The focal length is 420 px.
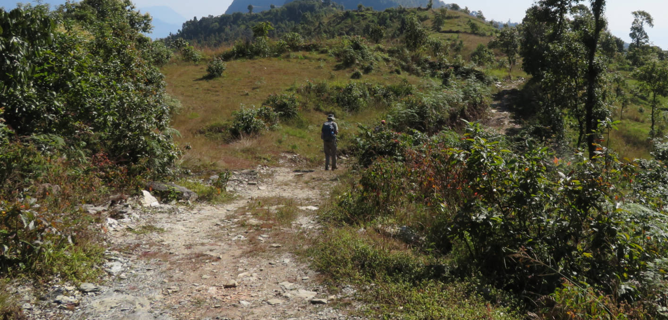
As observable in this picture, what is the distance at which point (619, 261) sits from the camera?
13.9 ft

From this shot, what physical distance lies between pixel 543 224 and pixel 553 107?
65.2 ft

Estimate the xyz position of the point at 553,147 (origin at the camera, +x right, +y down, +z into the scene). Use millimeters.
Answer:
(10616, -604, 19047)

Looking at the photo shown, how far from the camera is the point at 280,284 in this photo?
18.7 feet

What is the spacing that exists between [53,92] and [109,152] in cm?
162

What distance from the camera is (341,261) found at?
20.0 feet

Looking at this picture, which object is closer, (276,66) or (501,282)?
(501,282)

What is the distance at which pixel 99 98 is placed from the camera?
31.5 feet

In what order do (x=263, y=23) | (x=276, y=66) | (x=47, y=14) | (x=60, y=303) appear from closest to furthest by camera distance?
(x=60, y=303)
(x=47, y=14)
(x=276, y=66)
(x=263, y=23)

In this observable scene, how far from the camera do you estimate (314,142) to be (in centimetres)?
1654

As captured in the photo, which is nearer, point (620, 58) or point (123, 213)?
point (123, 213)

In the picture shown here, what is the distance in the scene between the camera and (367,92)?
2292 cm

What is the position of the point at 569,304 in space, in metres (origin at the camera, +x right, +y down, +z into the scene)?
(2.25, 1.38, 3.83)

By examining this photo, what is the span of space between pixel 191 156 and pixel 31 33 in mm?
6071

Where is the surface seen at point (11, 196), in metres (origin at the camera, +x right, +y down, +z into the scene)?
(-4.44, 0.48, 6.44)

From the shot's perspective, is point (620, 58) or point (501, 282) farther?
point (620, 58)

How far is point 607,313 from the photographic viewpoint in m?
3.61

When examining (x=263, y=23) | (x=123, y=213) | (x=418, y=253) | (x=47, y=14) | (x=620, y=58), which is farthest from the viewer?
(x=620, y=58)

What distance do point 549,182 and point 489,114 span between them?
898 inches

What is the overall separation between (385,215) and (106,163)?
5.65 meters

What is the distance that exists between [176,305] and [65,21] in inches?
395

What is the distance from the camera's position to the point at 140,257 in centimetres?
651

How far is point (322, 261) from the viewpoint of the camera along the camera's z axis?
20.2ft
